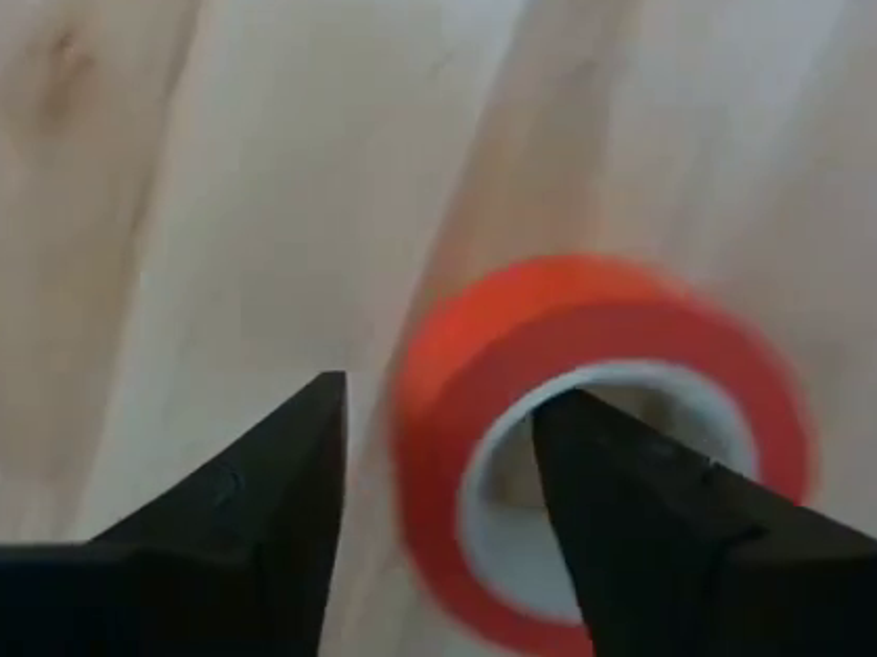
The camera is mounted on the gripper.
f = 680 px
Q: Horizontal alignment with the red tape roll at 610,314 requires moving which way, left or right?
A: right
